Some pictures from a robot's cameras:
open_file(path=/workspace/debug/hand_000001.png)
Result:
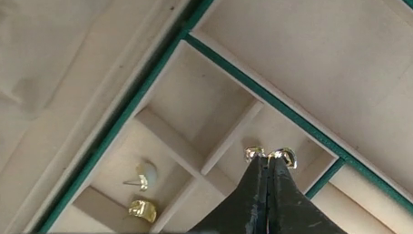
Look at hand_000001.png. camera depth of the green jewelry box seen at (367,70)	169 mm
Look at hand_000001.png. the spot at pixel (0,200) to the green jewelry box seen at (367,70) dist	182 mm
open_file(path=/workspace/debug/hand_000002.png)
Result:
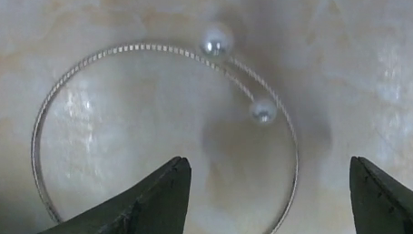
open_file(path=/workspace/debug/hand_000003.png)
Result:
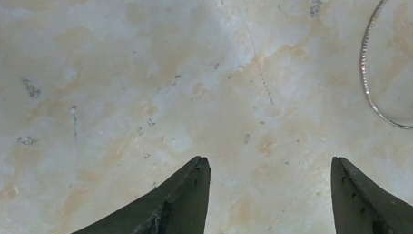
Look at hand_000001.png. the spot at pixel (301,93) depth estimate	177 mm
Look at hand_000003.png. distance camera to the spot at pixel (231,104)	228 mm
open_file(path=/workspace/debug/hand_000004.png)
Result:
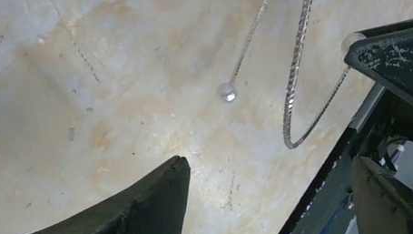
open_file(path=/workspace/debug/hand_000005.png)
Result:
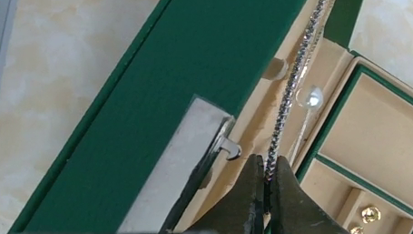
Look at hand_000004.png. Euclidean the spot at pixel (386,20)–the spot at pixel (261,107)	214 mm
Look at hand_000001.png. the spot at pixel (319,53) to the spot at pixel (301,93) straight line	20 mm
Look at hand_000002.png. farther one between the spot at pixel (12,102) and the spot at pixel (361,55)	the spot at pixel (12,102)
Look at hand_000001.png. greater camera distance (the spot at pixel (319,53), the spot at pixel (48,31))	the spot at pixel (319,53)
